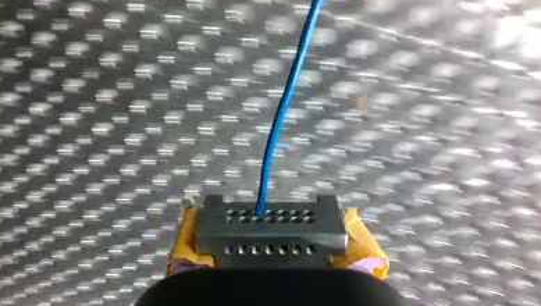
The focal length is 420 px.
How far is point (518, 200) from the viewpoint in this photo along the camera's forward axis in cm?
21.0

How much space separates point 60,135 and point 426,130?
0.202 metres

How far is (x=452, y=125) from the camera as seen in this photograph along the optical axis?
0.660 feet

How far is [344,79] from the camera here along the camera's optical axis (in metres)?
0.202

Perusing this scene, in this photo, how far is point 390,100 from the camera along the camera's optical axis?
20.2 cm

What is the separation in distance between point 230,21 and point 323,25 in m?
0.044

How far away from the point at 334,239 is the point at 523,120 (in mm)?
131

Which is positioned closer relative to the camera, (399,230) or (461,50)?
(461,50)

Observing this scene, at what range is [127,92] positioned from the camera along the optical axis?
22.5 centimetres

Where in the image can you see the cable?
[285, 102]

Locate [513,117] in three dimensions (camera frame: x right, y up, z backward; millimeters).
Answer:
(111, 16, -195)

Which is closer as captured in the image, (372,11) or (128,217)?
(372,11)

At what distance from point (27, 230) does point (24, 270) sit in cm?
3.7

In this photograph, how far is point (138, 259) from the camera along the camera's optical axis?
0.270 m

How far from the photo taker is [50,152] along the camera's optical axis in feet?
0.820

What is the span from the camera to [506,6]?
7.01 inches

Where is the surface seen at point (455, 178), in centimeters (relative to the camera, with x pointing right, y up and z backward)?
(9.2, -1.3, -21.1)

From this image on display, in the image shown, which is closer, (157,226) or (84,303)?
(157,226)
